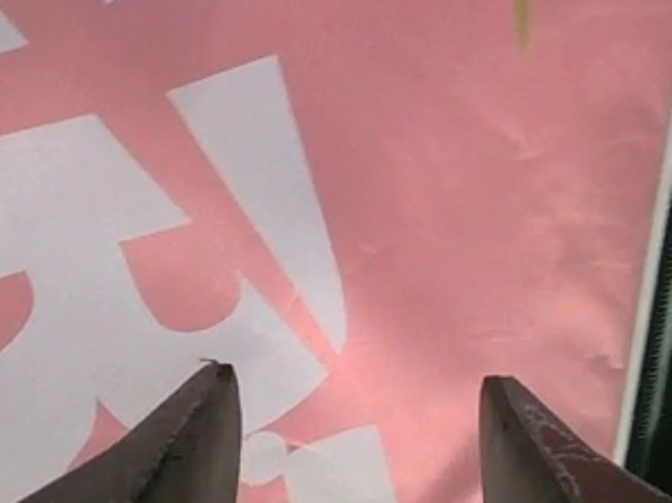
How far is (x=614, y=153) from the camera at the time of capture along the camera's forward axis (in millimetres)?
220

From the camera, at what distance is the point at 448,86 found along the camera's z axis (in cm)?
20.5

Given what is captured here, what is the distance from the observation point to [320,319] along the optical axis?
0.217 metres

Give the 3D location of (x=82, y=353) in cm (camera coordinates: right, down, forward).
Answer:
(-5.4, 2.2, 20.9)

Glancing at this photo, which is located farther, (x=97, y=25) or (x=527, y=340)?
(x=527, y=340)

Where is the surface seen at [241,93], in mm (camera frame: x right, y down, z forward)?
(-19, -32, 197)

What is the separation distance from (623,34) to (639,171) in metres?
0.033

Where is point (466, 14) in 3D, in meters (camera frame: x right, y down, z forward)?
(0.027, -0.049, 0.200)

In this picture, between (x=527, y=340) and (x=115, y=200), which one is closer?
(x=115, y=200)

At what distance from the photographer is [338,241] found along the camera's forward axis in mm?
212

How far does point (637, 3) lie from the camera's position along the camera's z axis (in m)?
0.210

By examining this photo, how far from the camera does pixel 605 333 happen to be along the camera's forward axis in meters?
0.237

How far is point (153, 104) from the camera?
7.66 inches

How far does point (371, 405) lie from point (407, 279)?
32 mm

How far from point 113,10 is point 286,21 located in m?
0.033

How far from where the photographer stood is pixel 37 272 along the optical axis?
201 millimetres

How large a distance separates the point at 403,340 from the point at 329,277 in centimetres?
2.4

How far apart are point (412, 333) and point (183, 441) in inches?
4.60

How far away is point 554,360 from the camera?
0.770 ft
